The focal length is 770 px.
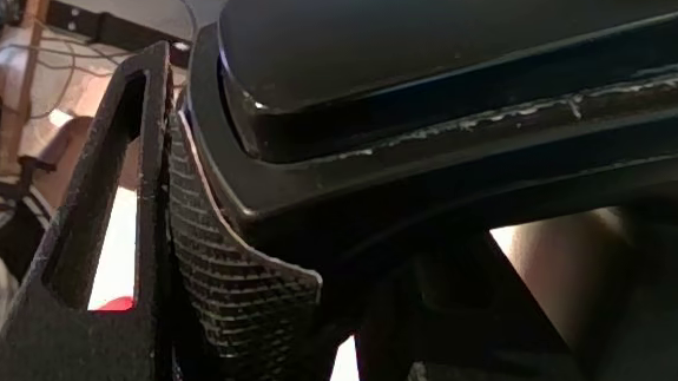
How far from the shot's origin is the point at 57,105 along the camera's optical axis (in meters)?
1.319

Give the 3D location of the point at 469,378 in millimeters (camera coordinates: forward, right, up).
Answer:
(92, 14, -21)

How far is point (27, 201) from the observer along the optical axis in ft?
4.102

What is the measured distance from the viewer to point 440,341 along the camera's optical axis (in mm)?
95

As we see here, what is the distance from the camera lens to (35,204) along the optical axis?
1.257 metres

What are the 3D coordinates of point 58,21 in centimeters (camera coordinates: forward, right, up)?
(125.4, -48.4, 29.0)

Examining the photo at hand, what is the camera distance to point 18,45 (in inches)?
40.41

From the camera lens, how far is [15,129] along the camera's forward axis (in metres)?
1.005

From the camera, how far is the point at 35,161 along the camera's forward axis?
3.827 feet

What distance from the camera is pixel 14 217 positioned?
124.7 centimetres

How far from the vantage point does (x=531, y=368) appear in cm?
9.4
